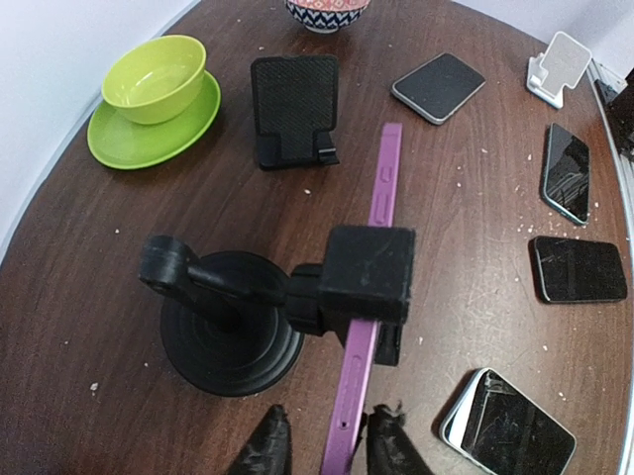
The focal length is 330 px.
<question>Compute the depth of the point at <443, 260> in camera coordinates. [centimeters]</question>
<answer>Close to 28.0 centimeters.</answer>
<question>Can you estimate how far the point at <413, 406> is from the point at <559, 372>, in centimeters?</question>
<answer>Around 15.5 centimeters.</answer>
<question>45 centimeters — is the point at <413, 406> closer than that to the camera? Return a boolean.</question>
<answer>true</answer>
